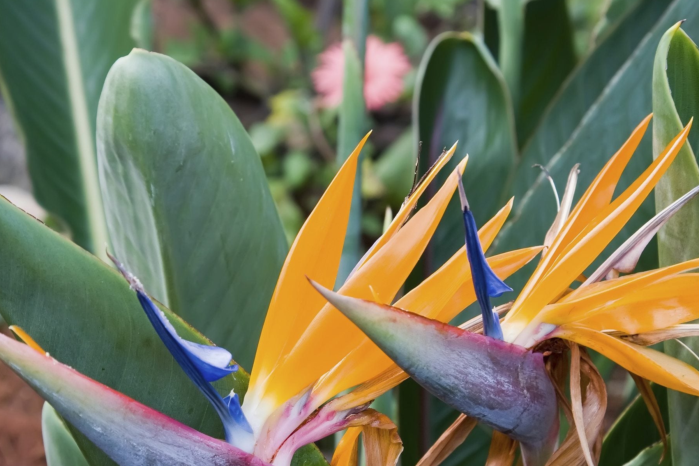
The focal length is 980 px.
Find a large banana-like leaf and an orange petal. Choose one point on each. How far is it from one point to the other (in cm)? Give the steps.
Large banana-like leaf: at (188, 198), depth ≈ 47.5 cm
Orange petal: at (294, 282), depth ≈ 36.9 cm
Gap across the image ≈ 7.6 cm
Depth gap = 47.5 - 36.9 = 10.6 cm
Straight-line distance = √(gap across the image² + depth gap²) = √(7.6² + 10.6²) = 13.0 cm
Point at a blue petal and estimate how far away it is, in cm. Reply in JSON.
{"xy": [198, 365], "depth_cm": 33.9}
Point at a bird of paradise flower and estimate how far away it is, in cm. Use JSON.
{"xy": [555, 341], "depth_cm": 37.5}
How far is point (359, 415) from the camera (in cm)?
37.7
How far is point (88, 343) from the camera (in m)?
0.378
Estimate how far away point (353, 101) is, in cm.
63.8
